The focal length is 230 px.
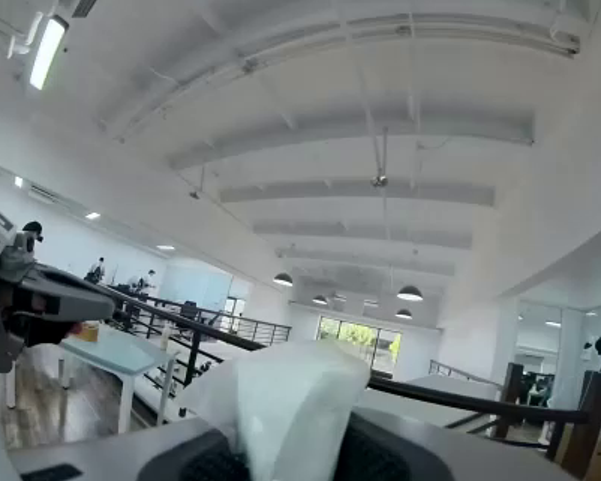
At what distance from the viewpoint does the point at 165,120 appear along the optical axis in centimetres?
305.7

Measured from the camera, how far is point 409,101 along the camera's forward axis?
214.4 centimetres

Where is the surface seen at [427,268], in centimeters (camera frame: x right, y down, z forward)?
(332.3, 65.2, 539.8)

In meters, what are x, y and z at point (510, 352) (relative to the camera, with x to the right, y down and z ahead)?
(3.116, 1.502, 2.310)

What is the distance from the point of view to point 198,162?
3771mm

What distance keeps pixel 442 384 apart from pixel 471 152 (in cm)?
281.9

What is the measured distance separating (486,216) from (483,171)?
1.050 m

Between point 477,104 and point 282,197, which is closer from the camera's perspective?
point 477,104

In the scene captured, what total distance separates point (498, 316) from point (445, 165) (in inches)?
93.65

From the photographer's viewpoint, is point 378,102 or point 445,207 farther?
point 445,207

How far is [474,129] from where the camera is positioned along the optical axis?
2.025 m

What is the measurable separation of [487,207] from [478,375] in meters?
2.753

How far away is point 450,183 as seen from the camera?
3132 millimetres

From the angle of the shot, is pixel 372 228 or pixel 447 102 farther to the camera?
pixel 372 228

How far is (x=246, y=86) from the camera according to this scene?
2449 millimetres

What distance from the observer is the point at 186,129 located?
325.4 centimetres

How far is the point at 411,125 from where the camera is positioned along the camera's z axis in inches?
92.97
